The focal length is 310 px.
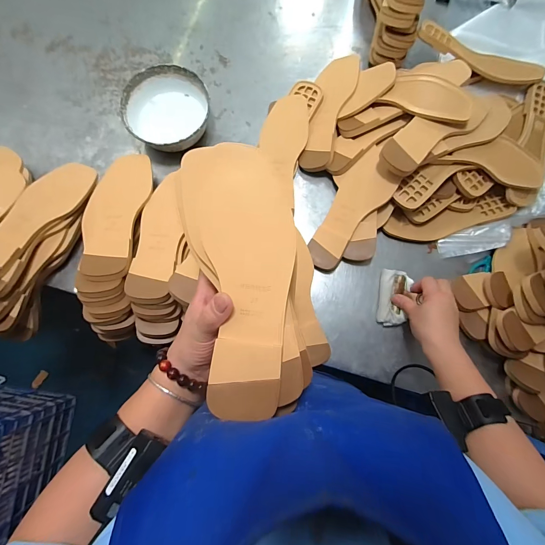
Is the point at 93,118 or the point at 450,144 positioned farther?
the point at 93,118

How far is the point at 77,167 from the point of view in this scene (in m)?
0.52

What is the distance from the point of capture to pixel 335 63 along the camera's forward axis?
0.59 metres

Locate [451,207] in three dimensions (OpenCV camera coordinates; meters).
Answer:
(0.323, -0.118, 0.559)

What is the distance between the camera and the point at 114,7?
615 mm

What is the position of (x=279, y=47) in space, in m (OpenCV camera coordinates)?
(0.014, -0.451, 0.621)

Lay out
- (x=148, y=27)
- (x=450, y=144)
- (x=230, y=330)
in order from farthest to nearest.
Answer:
(x=148, y=27)
(x=450, y=144)
(x=230, y=330)

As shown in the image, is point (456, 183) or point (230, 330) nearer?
point (230, 330)

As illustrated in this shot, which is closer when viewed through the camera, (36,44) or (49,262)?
(49,262)

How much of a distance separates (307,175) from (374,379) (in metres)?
0.39

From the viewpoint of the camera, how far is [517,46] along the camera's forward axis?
23.26 inches

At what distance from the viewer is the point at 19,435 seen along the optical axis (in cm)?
93.1

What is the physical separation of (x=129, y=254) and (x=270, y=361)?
280 mm

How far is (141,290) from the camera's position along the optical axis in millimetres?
434

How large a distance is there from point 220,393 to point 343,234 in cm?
36.6

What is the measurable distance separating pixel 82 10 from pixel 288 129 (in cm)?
48.7

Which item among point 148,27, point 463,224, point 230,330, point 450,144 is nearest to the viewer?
point 230,330

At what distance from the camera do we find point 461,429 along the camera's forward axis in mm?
373

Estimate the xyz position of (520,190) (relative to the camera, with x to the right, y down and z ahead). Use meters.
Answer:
(0.436, -0.144, 0.544)

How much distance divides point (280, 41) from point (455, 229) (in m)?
0.50

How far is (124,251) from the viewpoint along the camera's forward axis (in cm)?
43.5

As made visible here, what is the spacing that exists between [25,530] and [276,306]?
0.963 ft

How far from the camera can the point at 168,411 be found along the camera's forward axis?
30.6 centimetres
